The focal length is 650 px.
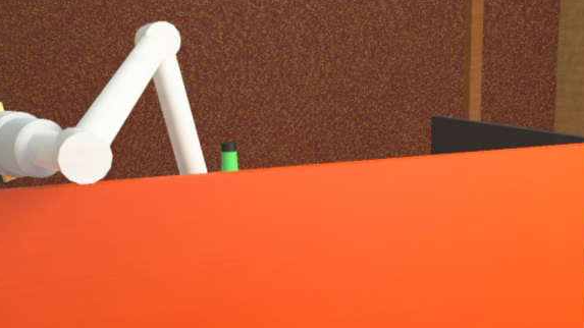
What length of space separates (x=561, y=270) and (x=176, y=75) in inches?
24.67

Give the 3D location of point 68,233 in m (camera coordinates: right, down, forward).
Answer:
(-0.248, 0.078, 0.710)

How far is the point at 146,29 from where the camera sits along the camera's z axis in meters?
0.929

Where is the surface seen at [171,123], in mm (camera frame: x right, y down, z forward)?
(-181, -61, 968)

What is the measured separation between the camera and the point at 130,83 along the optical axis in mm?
786

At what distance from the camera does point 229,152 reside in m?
1.233

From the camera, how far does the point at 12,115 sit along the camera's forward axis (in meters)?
0.728

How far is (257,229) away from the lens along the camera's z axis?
781 millimetres

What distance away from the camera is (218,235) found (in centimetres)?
76.7

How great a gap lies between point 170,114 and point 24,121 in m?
0.286

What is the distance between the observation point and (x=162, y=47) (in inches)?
35.90

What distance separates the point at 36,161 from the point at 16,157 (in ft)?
0.068

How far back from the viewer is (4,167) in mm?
721

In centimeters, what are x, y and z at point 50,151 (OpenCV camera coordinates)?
(-25.1, -1.3, 66.3)

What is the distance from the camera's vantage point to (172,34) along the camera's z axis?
93.4 cm
